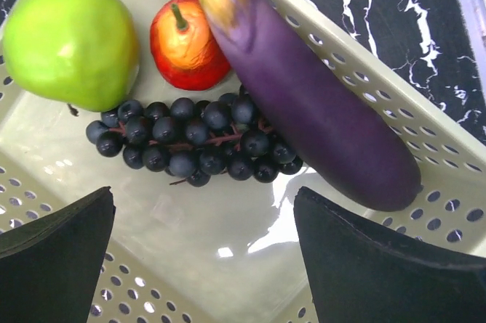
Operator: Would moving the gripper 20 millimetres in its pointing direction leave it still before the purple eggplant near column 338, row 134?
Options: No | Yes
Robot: Yes
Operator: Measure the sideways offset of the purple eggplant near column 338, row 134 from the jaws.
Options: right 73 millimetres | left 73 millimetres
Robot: right 73 millimetres
